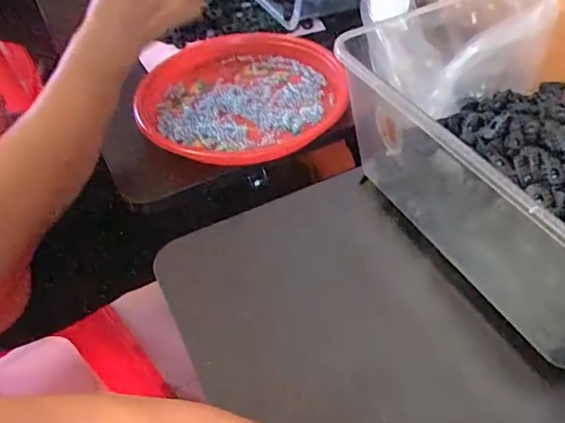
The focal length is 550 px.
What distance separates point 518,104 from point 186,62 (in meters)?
0.405

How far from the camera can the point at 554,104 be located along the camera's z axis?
54.9cm

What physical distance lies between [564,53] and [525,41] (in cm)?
9.3

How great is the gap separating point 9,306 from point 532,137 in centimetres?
62.4

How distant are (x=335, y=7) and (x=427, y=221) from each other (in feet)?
1.405

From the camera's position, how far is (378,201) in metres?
0.512

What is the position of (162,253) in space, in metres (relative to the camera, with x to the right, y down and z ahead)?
(-0.108, 0.038, 0.500)

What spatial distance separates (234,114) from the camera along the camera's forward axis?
63.0 centimetres

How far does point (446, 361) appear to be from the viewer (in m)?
0.479

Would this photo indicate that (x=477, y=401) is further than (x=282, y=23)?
No

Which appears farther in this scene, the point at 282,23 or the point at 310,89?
the point at 282,23

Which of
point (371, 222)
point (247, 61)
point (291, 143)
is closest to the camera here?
point (371, 222)

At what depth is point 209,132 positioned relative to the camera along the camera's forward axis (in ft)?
2.001

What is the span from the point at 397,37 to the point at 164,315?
1.019 meters

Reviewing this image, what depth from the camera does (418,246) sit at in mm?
489

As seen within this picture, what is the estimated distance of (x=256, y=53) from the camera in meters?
0.713

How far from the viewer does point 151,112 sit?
64.0cm

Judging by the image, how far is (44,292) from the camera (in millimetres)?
710

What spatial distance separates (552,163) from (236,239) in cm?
27.3

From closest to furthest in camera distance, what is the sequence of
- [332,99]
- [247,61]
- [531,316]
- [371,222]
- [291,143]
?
[531,316]
[371,222]
[291,143]
[332,99]
[247,61]

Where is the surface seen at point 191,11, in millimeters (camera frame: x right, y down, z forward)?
(-97, -214, 592)

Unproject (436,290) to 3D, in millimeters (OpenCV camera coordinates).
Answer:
(136, 70, 489)

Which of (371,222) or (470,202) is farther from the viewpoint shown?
(371,222)
